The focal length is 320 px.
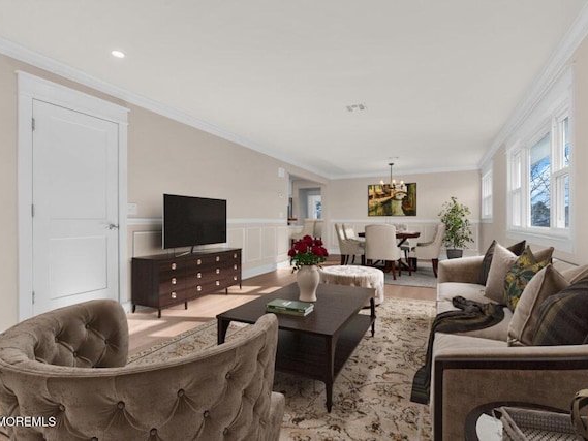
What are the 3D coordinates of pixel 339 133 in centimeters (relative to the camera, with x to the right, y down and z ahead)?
(72, -138, 508)

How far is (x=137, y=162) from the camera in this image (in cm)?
359

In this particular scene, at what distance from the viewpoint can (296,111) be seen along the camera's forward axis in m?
4.03

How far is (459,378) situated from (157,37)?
2831mm

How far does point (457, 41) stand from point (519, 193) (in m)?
2.85

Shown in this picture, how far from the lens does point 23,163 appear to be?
2595mm

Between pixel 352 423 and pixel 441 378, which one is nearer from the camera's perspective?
pixel 441 378

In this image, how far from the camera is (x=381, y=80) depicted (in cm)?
317

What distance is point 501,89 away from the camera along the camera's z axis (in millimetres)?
3419

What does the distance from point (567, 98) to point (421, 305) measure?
245cm

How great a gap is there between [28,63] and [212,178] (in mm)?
2438

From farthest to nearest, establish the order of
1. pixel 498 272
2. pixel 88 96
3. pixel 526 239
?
pixel 526 239 > pixel 88 96 > pixel 498 272

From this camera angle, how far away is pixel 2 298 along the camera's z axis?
249 cm

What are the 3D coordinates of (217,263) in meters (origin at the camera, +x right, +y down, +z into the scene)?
(-1.01, 0.57, 4.15)

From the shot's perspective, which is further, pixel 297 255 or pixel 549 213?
pixel 549 213

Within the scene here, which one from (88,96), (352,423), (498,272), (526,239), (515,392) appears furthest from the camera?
(526,239)

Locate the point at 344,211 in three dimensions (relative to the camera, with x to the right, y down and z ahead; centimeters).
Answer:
(146, -27, 927)

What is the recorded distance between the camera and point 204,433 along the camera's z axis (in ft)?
2.24

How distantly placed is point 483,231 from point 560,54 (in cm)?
537

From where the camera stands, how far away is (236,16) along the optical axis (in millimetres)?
2170

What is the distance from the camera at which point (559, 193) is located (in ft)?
10.0

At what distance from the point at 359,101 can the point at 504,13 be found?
1.69 m

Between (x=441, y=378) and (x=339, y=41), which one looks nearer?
(x=441, y=378)
